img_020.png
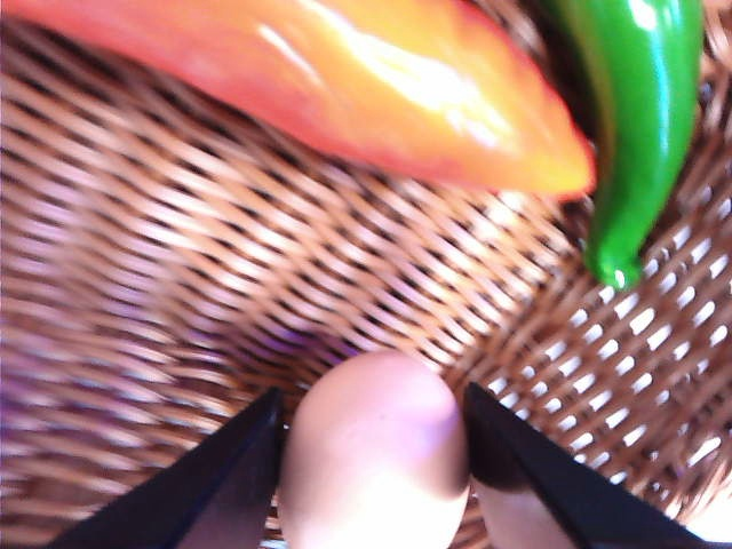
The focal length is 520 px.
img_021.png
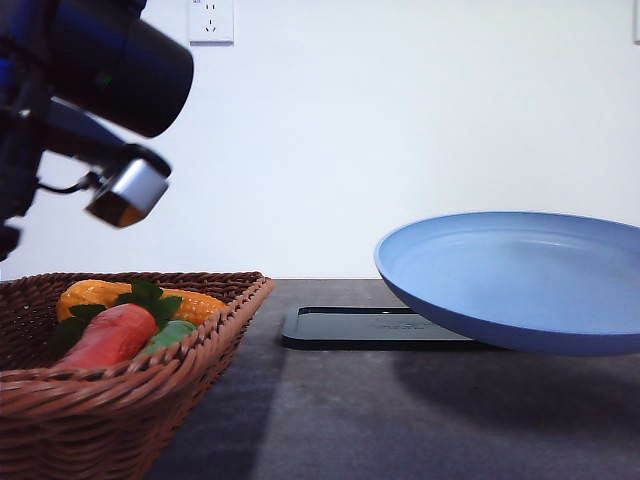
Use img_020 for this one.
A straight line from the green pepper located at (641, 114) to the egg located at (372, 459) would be 85mm long.
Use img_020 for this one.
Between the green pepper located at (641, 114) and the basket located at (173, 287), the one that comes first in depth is the green pepper.
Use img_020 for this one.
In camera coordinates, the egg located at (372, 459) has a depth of 98mm.
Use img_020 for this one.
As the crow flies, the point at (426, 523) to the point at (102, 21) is 99mm.
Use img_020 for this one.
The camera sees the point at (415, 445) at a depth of 99mm.
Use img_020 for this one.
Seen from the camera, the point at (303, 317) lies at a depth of 139mm.
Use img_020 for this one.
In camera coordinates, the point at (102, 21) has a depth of 76mm.
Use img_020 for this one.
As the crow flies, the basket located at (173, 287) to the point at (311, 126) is 60mm.
